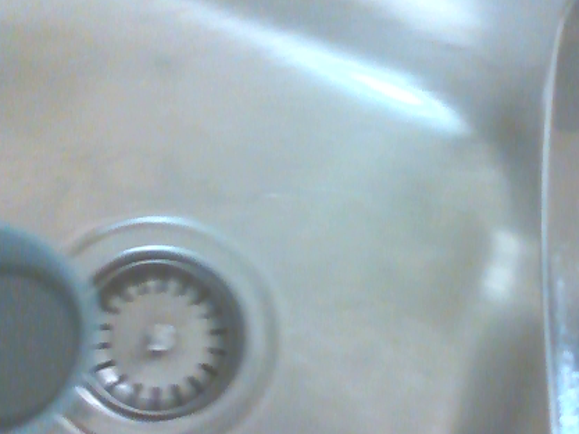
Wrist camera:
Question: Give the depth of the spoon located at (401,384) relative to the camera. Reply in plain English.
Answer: I don't see a spoon.

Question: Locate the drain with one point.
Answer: (164,332)

